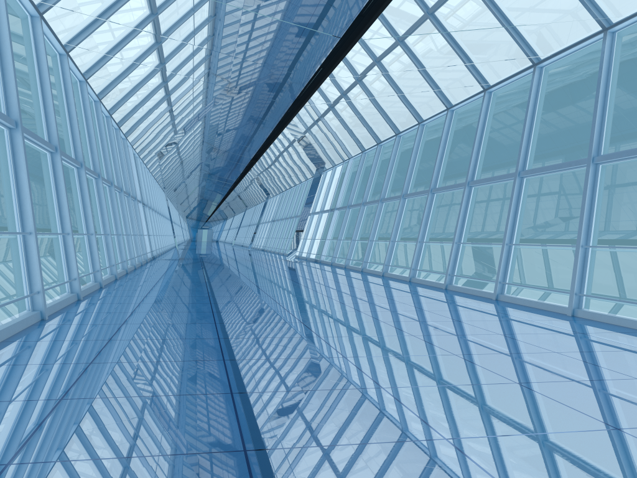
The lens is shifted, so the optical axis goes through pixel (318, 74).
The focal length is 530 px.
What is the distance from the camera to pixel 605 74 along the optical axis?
8712 mm

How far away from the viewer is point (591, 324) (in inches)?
261

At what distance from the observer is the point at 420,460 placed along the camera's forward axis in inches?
94.0

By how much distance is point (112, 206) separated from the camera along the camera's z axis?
13851 mm

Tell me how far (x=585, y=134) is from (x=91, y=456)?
154 ft

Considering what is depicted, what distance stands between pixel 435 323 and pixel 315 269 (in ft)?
38.0

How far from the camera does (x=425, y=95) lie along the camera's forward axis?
12.0 metres

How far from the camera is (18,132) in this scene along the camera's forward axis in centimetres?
651

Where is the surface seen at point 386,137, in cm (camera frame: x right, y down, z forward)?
(241, 223, 1862)

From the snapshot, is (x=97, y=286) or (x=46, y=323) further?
(x=97, y=286)

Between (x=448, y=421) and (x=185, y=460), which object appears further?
(x=448, y=421)

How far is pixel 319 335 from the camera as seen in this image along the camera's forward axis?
5.45m

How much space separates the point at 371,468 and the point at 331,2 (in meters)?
4.72

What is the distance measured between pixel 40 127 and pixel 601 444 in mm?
24749

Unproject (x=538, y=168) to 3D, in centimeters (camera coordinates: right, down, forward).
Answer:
(398, 169, 953)

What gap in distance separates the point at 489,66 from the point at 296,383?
7805mm

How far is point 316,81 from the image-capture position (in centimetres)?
965

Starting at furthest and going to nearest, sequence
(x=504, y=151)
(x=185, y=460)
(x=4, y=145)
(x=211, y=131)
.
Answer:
1. (x=504, y=151)
2. (x=4, y=145)
3. (x=211, y=131)
4. (x=185, y=460)

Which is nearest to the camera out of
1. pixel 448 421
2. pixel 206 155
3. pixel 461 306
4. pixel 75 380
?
pixel 448 421

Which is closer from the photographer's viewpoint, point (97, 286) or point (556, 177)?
point (97, 286)

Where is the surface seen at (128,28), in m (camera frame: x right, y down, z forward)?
(-3.12, -0.75, 8.64)

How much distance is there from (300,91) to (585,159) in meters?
4.90

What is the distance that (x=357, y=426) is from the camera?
2.82 m
